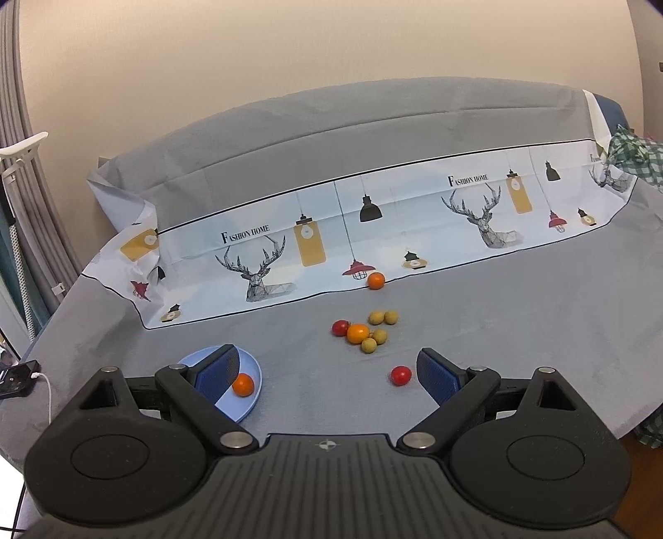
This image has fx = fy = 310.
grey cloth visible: Yes.
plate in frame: Yes.
